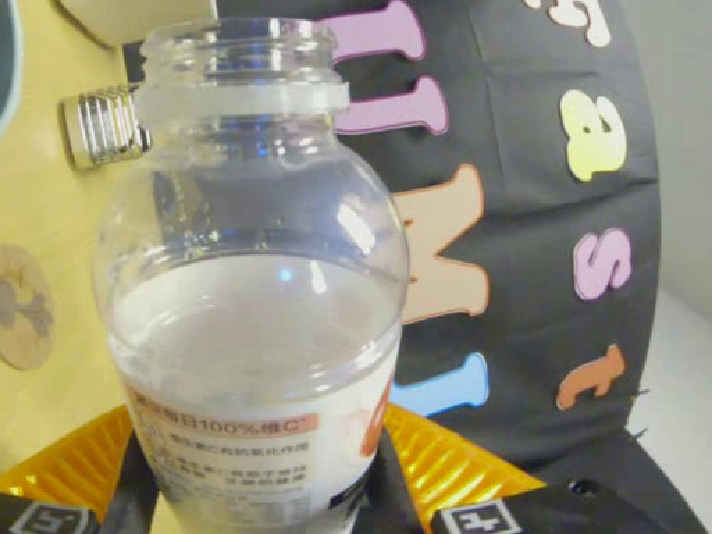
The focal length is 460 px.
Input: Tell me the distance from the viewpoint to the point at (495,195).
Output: Approximately 0.95 meters
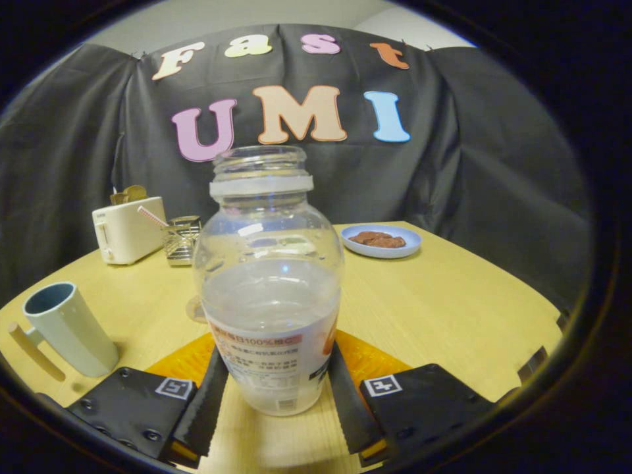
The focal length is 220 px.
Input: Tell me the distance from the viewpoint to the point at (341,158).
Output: Approximately 0.75 meters
